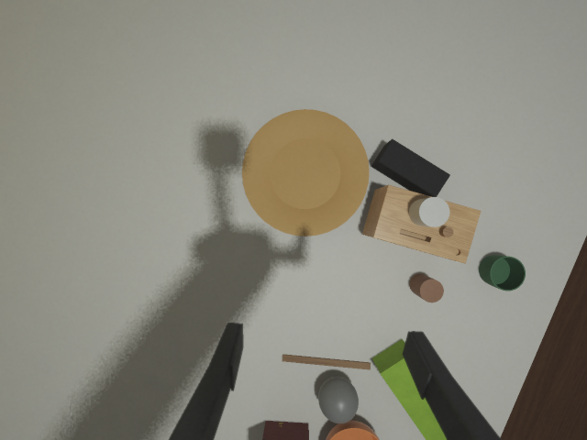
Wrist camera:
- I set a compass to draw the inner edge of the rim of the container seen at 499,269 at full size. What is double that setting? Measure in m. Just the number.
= 0.046
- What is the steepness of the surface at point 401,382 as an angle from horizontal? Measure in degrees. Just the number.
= 12
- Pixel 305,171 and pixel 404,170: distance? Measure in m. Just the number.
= 0.139
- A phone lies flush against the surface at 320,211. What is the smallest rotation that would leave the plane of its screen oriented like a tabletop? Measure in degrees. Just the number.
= 21
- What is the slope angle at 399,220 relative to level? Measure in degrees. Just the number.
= 0
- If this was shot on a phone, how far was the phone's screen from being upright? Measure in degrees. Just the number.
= 88
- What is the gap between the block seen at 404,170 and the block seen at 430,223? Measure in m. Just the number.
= 0.006
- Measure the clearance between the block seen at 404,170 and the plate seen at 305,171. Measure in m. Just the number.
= 0.006
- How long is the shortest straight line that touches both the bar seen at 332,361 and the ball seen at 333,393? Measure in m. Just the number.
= 0.013
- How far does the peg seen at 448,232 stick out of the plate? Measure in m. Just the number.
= 0.010
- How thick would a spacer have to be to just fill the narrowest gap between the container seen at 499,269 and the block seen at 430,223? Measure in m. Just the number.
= 0.058
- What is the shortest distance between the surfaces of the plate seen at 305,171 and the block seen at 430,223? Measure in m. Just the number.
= 0.015
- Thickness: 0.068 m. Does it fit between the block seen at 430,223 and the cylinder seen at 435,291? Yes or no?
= no
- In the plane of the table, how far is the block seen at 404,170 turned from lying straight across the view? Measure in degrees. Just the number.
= 32
